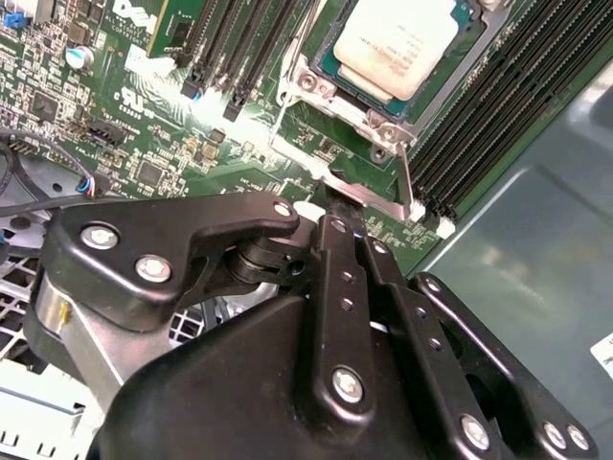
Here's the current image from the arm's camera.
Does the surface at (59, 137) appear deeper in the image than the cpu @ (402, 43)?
yep

